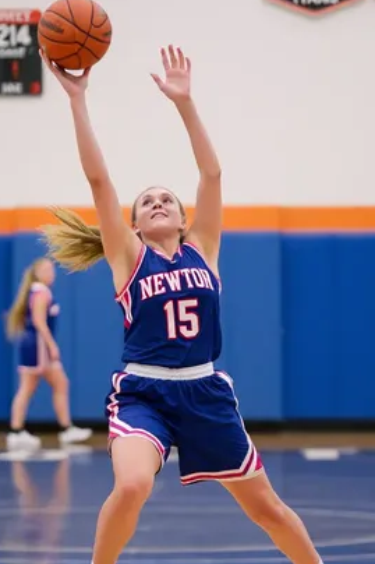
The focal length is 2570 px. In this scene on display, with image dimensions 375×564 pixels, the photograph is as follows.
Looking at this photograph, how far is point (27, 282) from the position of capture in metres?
23.6

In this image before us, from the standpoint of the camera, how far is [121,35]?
26.7 m

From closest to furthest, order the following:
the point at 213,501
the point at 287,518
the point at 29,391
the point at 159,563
the point at 287,518, the point at 159,563, the point at 213,501, the point at 29,391

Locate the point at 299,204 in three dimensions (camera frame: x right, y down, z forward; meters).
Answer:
(1.15, -0.80, 26.60)

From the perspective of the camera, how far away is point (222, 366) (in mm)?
26298

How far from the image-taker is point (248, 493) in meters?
8.75

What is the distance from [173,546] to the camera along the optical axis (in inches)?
572

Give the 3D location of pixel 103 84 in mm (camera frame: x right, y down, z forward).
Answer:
(-872, -2055, 26755)

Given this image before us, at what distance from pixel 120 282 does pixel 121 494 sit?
990 millimetres

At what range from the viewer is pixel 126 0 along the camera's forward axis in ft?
87.6

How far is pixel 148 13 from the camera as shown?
26.7 metres

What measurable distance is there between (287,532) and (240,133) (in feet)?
59.5

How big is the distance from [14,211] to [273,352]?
3040 mm

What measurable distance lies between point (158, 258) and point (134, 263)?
0.11 metres

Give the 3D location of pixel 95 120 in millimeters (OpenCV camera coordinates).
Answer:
(-960, -1679, 26777)

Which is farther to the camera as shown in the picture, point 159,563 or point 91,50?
point 159,563

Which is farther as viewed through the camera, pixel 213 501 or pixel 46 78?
pixel 46 78

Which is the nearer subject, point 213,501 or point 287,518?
point 287,518

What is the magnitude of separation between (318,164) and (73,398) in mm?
3534

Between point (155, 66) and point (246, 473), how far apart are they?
60.0 feet

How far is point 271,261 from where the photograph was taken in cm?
2613

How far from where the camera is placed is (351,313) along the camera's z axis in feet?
87.1

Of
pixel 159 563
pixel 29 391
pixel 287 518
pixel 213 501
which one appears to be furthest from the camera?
pixel 29 391
